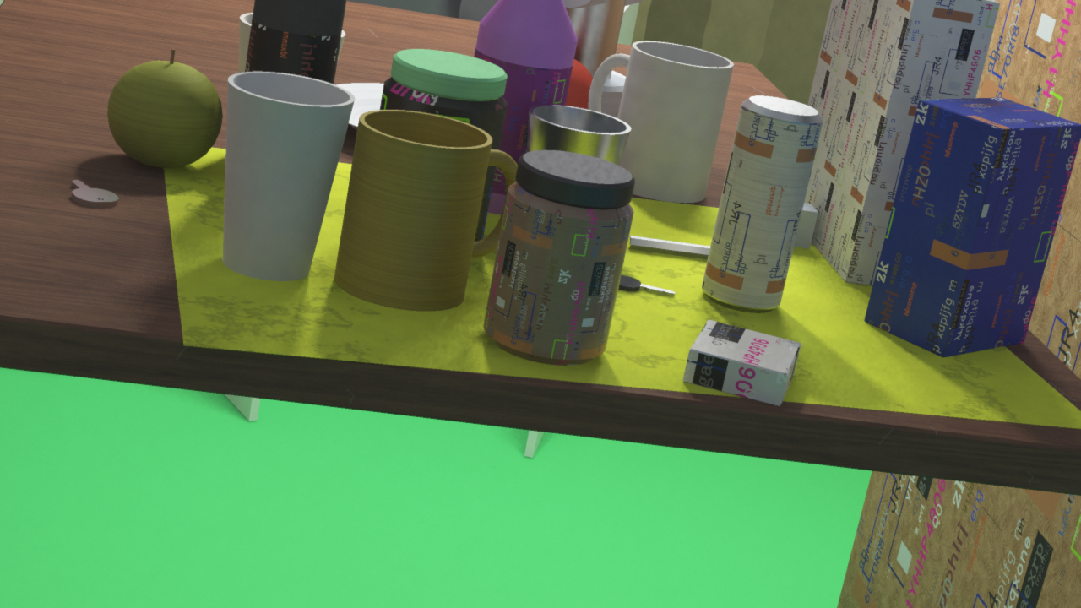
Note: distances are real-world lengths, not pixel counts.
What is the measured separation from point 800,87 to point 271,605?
293.5cm

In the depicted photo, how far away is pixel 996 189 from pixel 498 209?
0.352 m

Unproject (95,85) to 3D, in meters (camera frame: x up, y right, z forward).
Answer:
(0.170, -0.347, 1.517)

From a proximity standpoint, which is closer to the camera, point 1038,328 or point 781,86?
point 1038,328

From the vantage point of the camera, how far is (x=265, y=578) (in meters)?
2.570

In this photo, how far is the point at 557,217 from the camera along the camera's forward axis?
1075 millimetres

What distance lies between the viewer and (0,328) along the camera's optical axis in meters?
1.028

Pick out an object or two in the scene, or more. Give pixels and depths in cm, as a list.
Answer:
- box [742, 362]: 110.9 cm

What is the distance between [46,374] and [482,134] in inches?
81.03

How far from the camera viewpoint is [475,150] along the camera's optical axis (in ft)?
3.723

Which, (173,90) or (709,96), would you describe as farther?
(709,96)

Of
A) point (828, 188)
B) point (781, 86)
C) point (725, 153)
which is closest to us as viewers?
point (828, 188)

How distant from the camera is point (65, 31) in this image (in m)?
1.673

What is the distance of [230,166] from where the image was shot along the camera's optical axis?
1.142 meters

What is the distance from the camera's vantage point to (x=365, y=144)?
3.730 feet

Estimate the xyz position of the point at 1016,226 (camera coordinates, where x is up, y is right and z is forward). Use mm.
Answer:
(50, 307, 1256)

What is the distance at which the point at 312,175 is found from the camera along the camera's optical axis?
1.137 metres

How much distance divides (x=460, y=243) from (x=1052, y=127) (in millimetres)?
392
